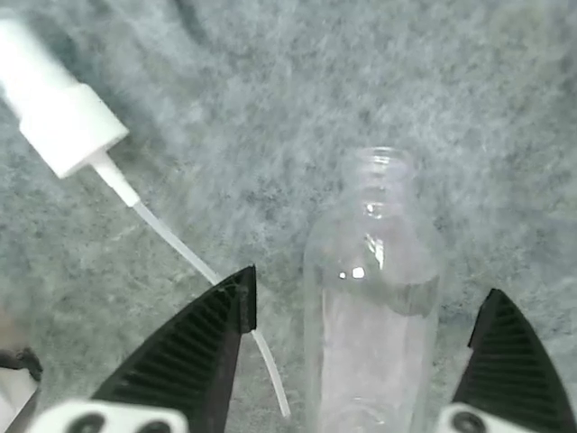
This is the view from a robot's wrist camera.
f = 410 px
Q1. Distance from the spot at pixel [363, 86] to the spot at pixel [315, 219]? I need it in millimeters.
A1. 48

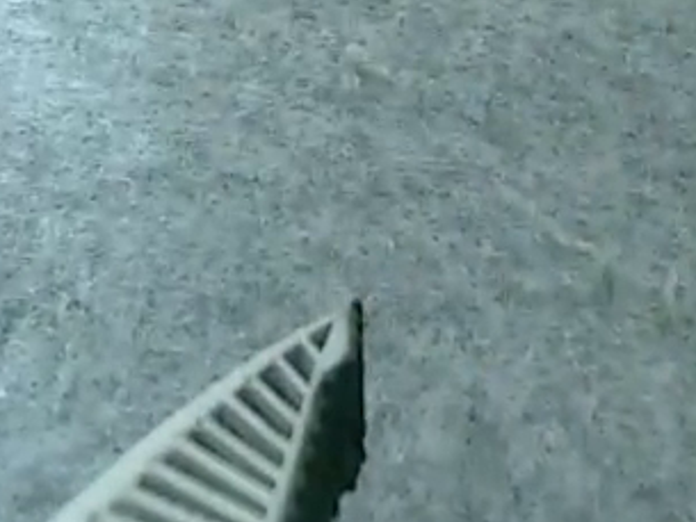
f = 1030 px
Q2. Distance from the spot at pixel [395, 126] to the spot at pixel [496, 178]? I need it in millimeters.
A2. 31

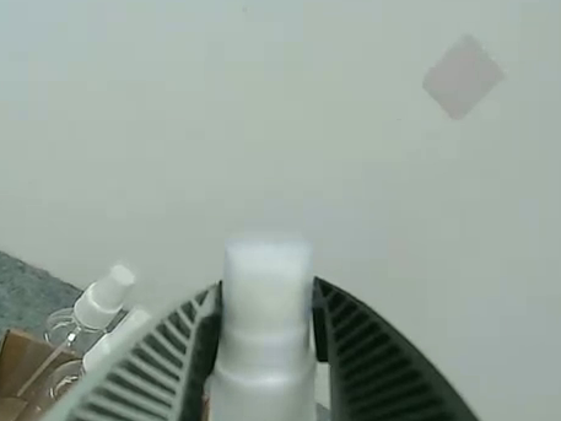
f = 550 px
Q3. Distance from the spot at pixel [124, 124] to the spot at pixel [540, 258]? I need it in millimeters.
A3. 478

